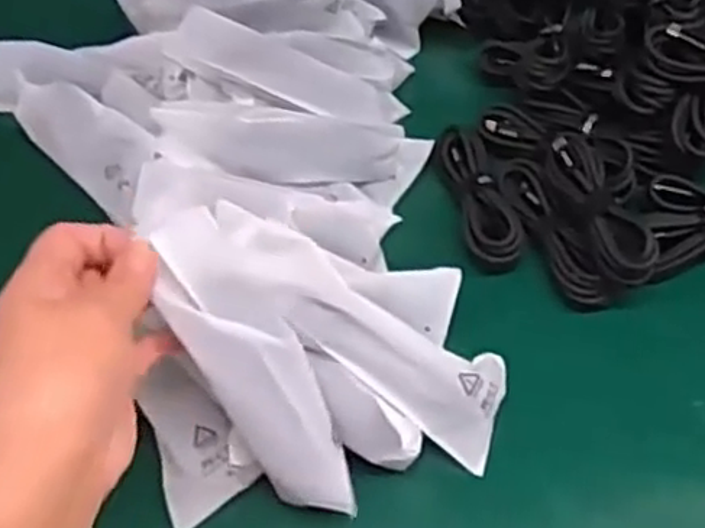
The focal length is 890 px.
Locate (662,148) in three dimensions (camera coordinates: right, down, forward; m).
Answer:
(0.189, -0.070, 0.516)

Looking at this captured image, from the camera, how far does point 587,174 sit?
0.491 metres

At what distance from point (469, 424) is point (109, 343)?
0.583ft

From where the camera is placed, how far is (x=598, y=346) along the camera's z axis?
1.563 feet

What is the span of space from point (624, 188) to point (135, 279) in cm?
28.1

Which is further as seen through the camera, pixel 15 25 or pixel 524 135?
pixel 15 25

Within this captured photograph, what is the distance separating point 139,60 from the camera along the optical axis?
2.003 feet

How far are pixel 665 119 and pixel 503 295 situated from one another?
147 millimetres

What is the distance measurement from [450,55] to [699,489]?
1.176 feet

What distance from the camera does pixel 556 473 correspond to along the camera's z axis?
436 mm

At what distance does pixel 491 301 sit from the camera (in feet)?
1.646

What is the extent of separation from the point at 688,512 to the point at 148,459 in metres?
0.261

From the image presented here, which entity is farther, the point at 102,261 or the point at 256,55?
the point at 256,55

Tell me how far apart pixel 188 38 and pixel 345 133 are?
0.473 feet

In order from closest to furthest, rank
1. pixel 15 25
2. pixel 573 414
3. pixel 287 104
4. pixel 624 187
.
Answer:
pixel 573 414
pixel 624 187
pixel 287 104
pixel 15 25

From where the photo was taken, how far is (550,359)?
1.560ft

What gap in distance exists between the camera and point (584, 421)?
449 mm

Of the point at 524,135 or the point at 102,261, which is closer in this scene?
the point at 102,261

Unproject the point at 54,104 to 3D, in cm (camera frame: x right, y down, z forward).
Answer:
(-19.2, -10.5, 60.6)

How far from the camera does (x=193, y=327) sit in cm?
40.6

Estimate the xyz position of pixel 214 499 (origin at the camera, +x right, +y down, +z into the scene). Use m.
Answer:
(-0.063, 0.111, 0.443)

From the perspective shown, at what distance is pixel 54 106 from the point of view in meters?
0.605

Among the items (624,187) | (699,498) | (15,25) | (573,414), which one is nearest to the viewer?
(699,498)
